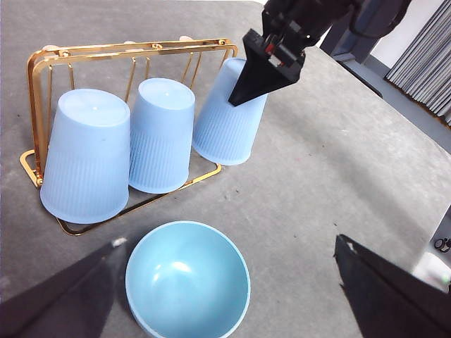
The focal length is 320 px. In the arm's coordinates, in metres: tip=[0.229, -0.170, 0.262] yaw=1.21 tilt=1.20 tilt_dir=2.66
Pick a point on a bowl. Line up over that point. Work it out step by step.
Bowl: pixel (187, 277)
Spot straight below the gripper: below the image
Gap right in the image ≈ 0.019 m
Gap up in the image ≈ 0.105 m
Image right, in the arm's axes = (cos(yaw), sin(yaw)) = (cos(1.21), sin(1.21)) = (0.353, 0.936)
Image up, in the arm's axes = (-sin(yaw), cos(yaw)) = (-0.936, 0.353)
Move = gap right × image right + gap up × image up = 0.019 × (0.353, 0.936) + 0.105 × (-0.936, 0.353) = (-0.092, 0.055) m
Target = tip + move = (0.229, -0.170) + (-0.092, 0.055) = (0.137, -0.115) m
Distance to move = √((-0.092)² + 0.055²) = 0.107 m
Lined up already (within 0.02 m)? 0.107 ≥ 0.02, so no
